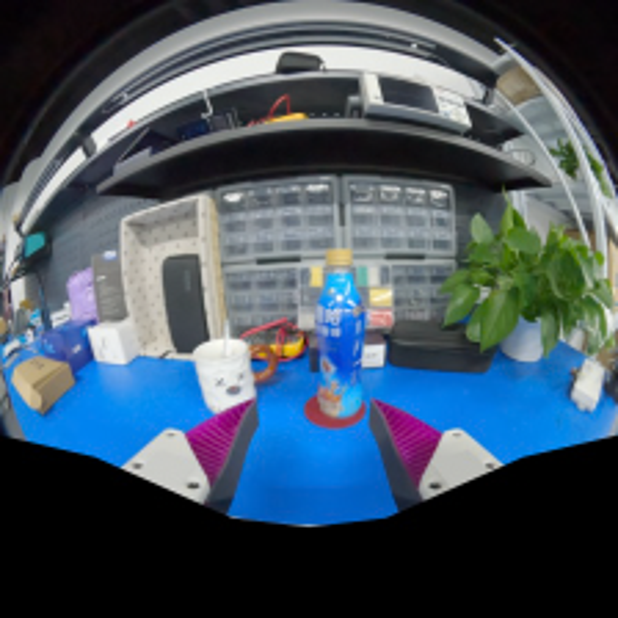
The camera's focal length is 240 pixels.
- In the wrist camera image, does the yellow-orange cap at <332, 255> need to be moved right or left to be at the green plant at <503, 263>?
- Right.
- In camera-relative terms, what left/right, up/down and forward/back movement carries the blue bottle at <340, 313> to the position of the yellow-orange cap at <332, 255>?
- Left: 0.3 inches / up: 2.6 inches / forward: 0.1 inches.
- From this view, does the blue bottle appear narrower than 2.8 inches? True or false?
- True.
